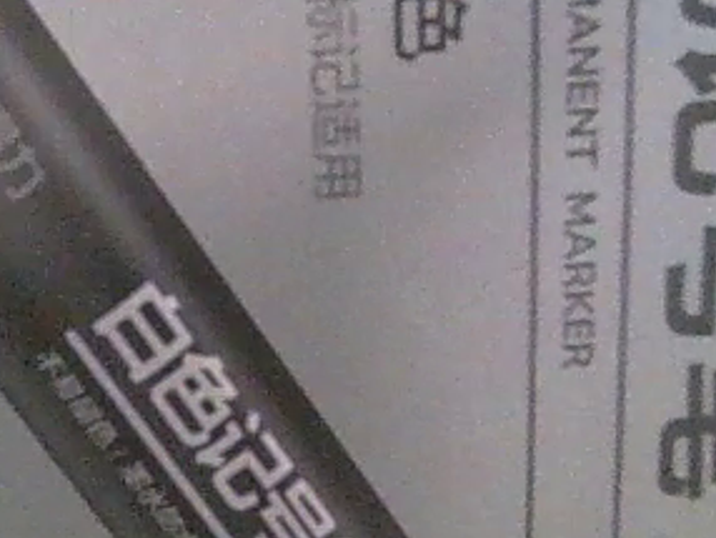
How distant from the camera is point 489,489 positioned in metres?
0.059

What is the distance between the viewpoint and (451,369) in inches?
2.24

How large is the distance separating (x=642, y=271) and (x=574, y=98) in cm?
1.1

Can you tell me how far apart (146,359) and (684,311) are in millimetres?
30

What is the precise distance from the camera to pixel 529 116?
2.13 inches

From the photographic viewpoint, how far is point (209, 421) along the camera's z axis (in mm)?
55

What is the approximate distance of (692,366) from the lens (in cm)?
5.9

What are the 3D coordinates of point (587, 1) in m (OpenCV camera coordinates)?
(0.012, -0.014, 0.053)

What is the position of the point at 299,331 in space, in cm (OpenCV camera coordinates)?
(-0.3, 0.3, 5.5)

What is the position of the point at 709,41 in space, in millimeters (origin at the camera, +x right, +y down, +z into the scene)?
(18, -12, 55)

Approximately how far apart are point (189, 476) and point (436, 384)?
1.5 cm

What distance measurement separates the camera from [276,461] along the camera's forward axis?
5.6cm

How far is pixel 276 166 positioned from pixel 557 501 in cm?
2.6

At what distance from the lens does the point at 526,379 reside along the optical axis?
0.190 ft

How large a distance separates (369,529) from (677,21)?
0.107 ft

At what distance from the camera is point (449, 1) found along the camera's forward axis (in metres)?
0.052

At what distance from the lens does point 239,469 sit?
56 millimetres
